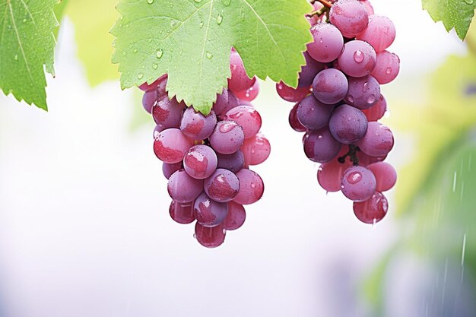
For this image, determine the depth of the purple grape at <325, 42>. [millimetres] Answer: Close to 508 millimetres.
How far is the grape cluster at <210, 154> to the purple grape at <325, 42> in millimetres? Answer: Around 86 millimetres, point to point.
For this image, determine the depth of the grape cluster at <210, 154>. [millimetres] Answer: Maybe 510 millimetres.
Find out if the surface at <362, 159> is farther than 300 millimetres from the camera
Yes or no? Answer: Yes.
Estimate the distance from the camera to the surface at <155, 35>. [millimetres] Answer: Somewhere near 508 millimetres.
The surface at <337, 168> — depth in millimetres? Answer: The camera is 559 millimetres from the surface at <337, 168>.
Between the surface at <383, 45> and the surface at <337, 168>, how far is it in millimetres? Answer: It's about 77 millimetres.
Tell me if the surface at <383, 45> is nearer to the camera than 700 millimetres. Yes or no? Answer: Yes.
